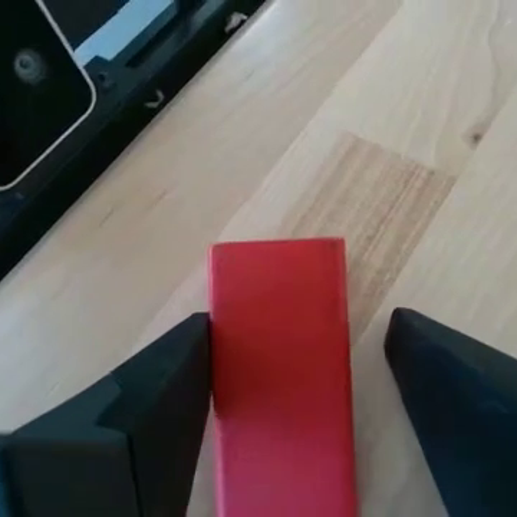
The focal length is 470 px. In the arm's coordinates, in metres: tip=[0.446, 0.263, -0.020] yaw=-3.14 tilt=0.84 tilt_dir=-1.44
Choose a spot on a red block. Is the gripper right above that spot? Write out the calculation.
Red block: pixel (282, 365)
Going straight down, the gripper lands at: (314, 335)
Offset right in the picture ≈ -0.006 m
Offset up in the picture ≈ -0.011 m
Picture right, in the arm's axes = (cos(yaw), sin(yaw)) = (cos(-3.14), sin(-3.14)) = (-1.000, -0.002)
Picture up, in the arm's axes = (-sin(yaw), cos(yaw)) = (0.002, -1.000)
Move = offset right · picture right + offset up · picture up = -0.006 · (-1.000, -0.002) + (-0.011) · (0.002, -1.000) = (0.006, 0.011) m
Target = tip + move = (0.446, 0.263) + (0.006, 0.011) = (0.452, 0.274) m
Distance to move = √(0.006² + 0.011²) = 0.013 m
Lined up (within 0.02 m)? 0.013 < 0.02, so yes
